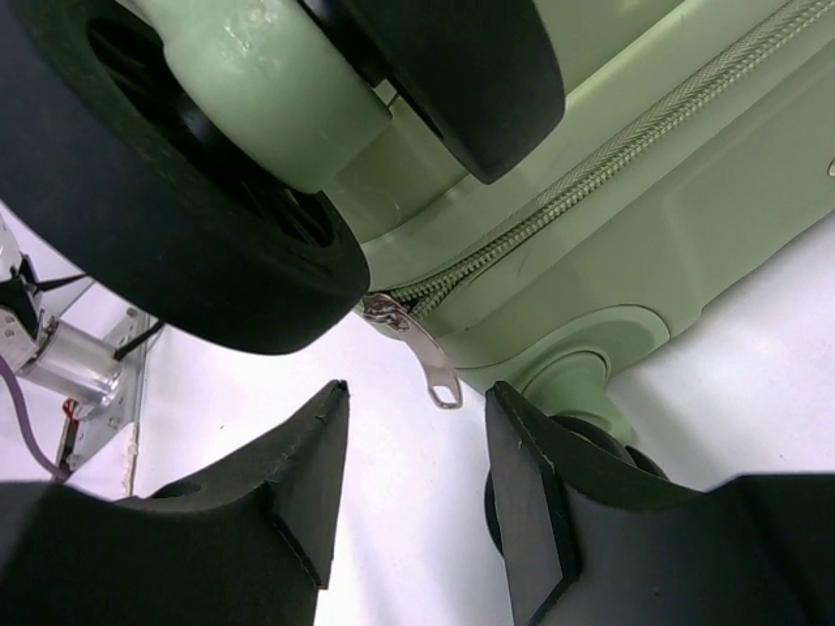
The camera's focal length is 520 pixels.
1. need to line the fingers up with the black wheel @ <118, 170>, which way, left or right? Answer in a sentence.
The side of the gripper that the black wheel @ <118, 170> is on is the left.
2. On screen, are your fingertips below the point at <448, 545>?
No.
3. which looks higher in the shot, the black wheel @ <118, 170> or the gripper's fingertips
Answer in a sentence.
The black wheel @ <118, 170> is higher in the shot.
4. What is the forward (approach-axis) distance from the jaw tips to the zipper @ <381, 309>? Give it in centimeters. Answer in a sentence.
The zipper @ <381, 309> lies ahead of the gripper tips, along the gripper axis, by 1.5 cm.
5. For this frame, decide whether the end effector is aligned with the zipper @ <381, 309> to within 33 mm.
Yes
